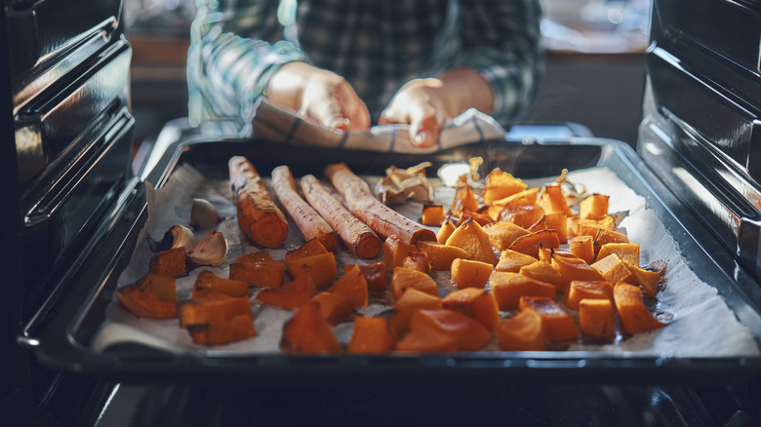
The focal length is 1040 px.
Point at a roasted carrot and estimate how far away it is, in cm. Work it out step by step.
Location: (375, 208)
Edge pixels: (325, 169), (434, 240)
Size in the image = sqrt((434 - 325)^2 + (240 - 169)^2) = 130 px
Physical size ≈ 8.9 cm
Distance = focal length * physical size / size in the image = 1040 * 8.9 / 130 = 71.2 cm
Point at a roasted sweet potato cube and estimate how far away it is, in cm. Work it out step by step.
Location: (453, 328)
Edge pixels: (413, 314), (491, 339)
Size in the image = sqrt((491 - 413)^2 + (339 - 314)^2) = 82 px
Physical size ≈ 4.3 cm
Distance = focal length * physical size / size in the image = 1040 * 4.3 / 82 = 54.5 cm
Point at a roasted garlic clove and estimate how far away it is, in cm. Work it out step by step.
Location: (173, 240)
Edge pixels: (148, 245), (194, 235)
Size in the image = sqrt((194 - 148)^2 + (245 - 235)^2) = 47 px
Physical size ≈ 2.9 cm
Distance = focal length * physical size / size in the image = 1040 * 2.9 / 47 = 64.2 cm
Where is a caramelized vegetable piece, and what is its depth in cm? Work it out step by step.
Location: (256, 206)
Edge pixels: (233, 156), (275, 247)
Size in the image = sqrt((275 - 233)^2 + (247 - 156)^2) = 100 px
Physical size ≈ 6.6 cm
Distance = focal length * physical size / size in the image = 1040 * 6.6 / 100 = 68.6 cm
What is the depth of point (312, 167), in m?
0.82
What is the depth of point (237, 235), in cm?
69.2
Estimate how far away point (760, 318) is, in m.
0.54
